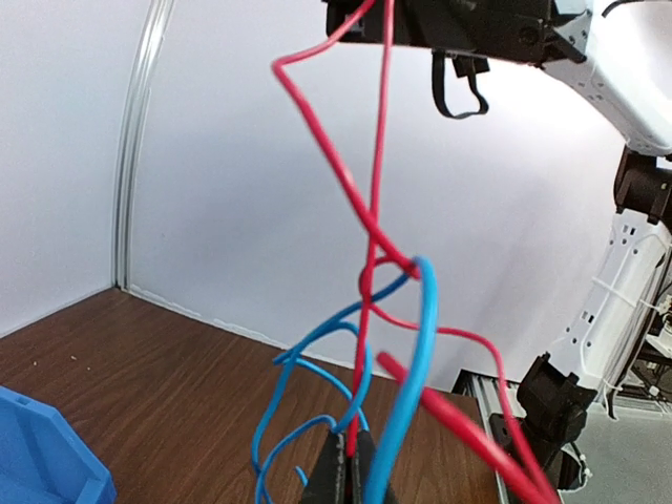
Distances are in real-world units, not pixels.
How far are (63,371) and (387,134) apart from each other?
1.887ft

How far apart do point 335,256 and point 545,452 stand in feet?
1.38

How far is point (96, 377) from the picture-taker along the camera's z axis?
36.2 centimetres

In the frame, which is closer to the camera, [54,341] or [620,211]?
[620,211]

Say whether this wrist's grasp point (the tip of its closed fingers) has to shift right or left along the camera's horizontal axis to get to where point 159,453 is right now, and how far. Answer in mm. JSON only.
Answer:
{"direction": "left", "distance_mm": 192}

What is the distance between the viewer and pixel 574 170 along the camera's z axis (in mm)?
477

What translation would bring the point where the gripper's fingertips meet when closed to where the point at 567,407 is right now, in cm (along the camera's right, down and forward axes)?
(23.4, 10.0, 20.9)

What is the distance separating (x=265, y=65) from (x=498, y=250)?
48.9 centimetres

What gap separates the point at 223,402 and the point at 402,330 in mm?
311

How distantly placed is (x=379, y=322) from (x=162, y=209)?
1.488 feet

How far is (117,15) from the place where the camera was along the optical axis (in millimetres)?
430

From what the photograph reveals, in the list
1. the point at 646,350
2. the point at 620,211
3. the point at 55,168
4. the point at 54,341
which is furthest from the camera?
the point at 646,350

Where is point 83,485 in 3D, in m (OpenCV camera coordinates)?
(-0.208, 0.177, 0.189)

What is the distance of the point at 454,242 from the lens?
1.762 ft

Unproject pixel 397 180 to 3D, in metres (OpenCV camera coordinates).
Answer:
(0.080, -0.127, 0.531)

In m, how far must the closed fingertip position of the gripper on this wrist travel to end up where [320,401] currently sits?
0.38

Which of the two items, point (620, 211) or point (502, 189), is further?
point (502, 189)

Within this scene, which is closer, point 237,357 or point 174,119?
point 237,357

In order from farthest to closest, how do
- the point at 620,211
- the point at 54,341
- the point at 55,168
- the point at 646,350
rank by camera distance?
the point at 646,350
the point at 55,168
the point at 54,341
the point at 620,211

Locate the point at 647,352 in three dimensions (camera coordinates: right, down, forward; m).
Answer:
(0.952, 0.281, 0.809)

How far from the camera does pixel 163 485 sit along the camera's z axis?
258mm

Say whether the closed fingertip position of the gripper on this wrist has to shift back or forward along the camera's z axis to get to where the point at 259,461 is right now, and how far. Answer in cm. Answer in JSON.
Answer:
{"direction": "forward", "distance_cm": 23.0}

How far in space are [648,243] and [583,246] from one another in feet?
0.82

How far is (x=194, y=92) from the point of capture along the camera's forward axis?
21.58 inches

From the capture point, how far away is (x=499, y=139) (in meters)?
0.49

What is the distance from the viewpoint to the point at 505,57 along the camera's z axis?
0.11 meters

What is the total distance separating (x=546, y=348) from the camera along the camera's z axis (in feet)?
1.81
